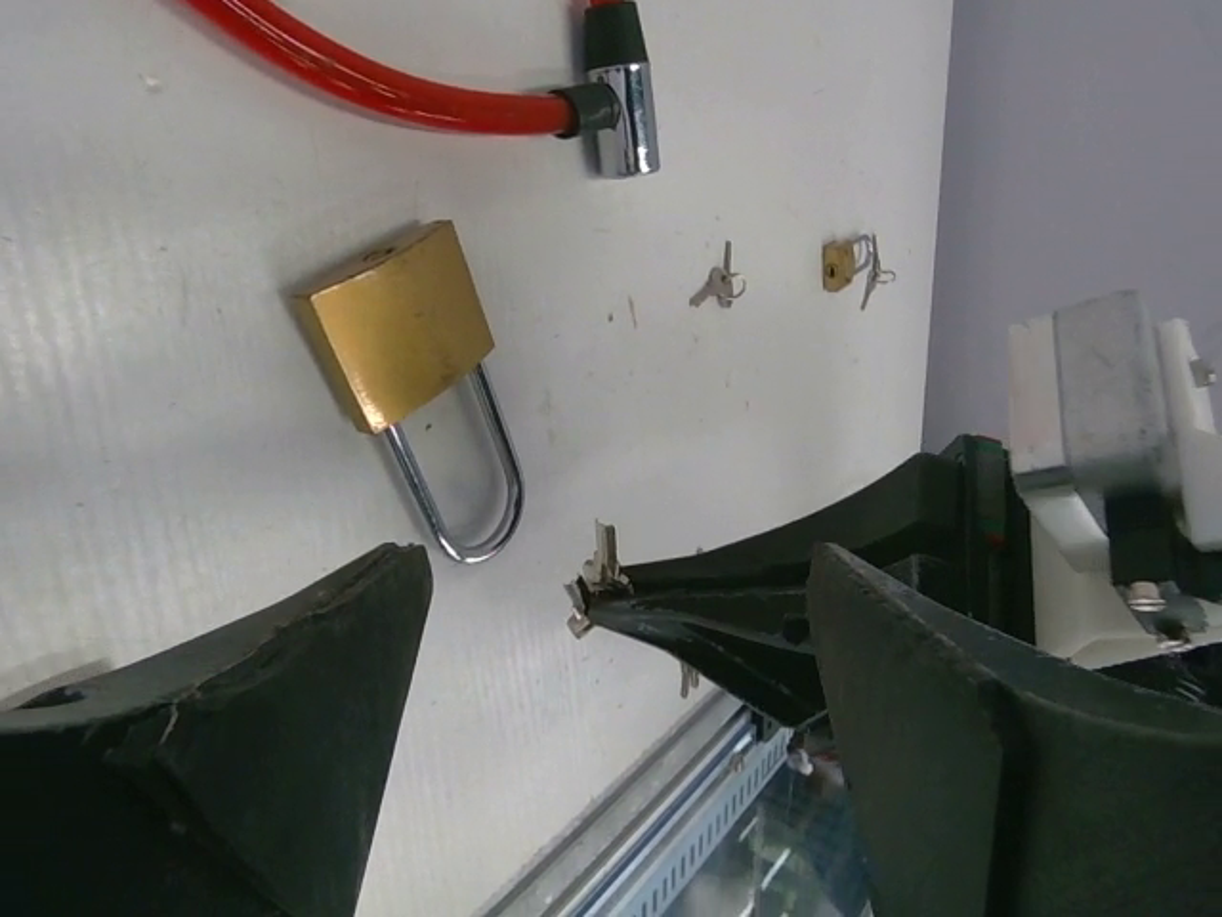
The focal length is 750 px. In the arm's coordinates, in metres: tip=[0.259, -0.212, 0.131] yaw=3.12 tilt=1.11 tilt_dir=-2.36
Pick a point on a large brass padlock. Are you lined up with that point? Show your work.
Large brass padlock: at (396, 325)
Spot straight below the gripper: (293, 487)
Offset right in the image ≈ 0.026 m
Offset up in the image ≈ 0.046 m
Image right, in the arm's axes = (cos(yaw), sin(yaw)) = (cos(3.12), sin(3.12)) = (-1.000, 0.022)
Image up, in the arm's axes = (-sin(yaw), cos(yaw)) = (-0.022, -1.000)
Move = offset right * image right + offset up * image up = 0.026 * (-1.000, 0.022) + 0.046 * (-0.022, -1.000) = (-0.027, -0.045) m
New position = tip + move = (0.259, -0.212) + (-0.027, -0.045) = (0.232, -0.257) m
Distance to move = sqrt((-0.027)^2 + (-0.045)^2) = 0.052 m
Lined up (within 0.02 m)? 0.052 >= 0.02, so no
